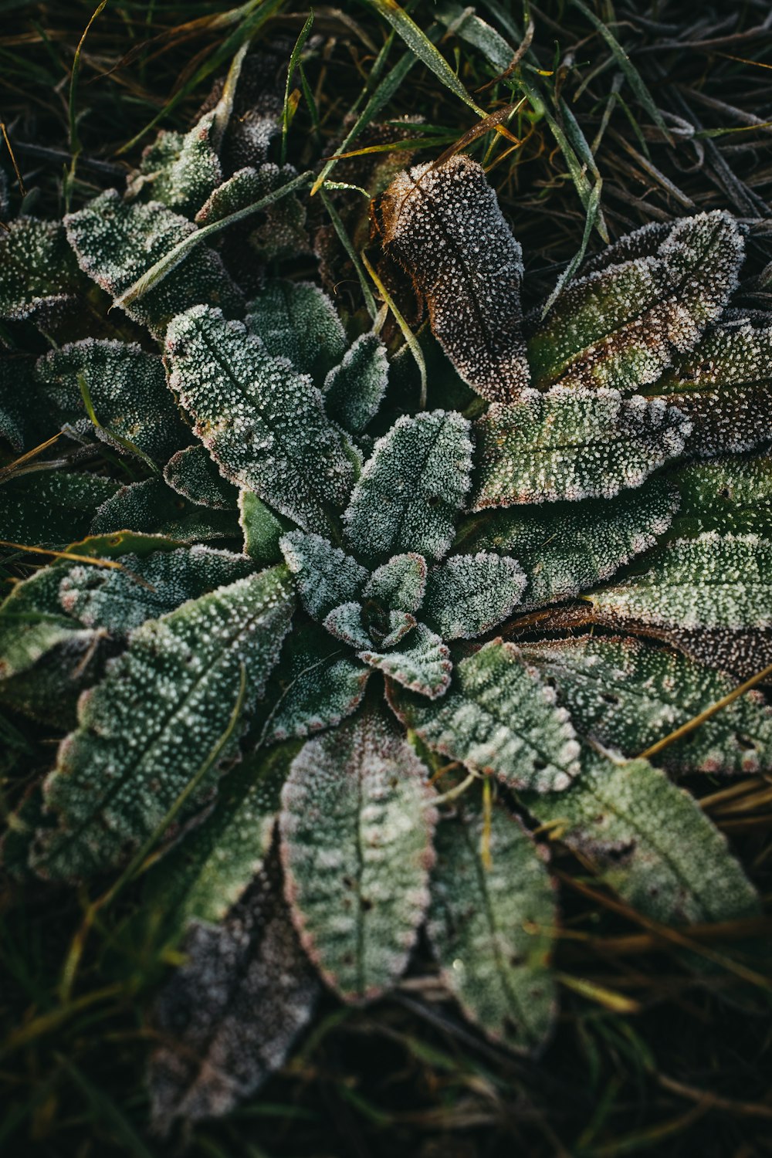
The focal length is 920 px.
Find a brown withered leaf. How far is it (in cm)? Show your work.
Location: (231, 1007)
Edges: (164, 1134), (275, 847)
Size in the image = sqrt((275 - 164)^2 + (1134 - 847)^2) = 308 px
Real size: about 6.5 cm
Depth = focal length * real size / size in the image = 920 * 6.5 / 308 = 19.4 cm
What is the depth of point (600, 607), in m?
0.25
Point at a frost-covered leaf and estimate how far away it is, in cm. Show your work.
Location: (162, 722)
Edges: (46, 875), (280, 567)
Size in the image = sqrt((280 - 46)^2 + (875 - 567)^2) = 387 px
Real size: about 9.1 cm
Depth = focal length * real size / size in the image = 920 * 9.1 / 387 = 21.6 cm
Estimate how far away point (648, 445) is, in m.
0.25
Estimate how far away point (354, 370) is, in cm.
26.5
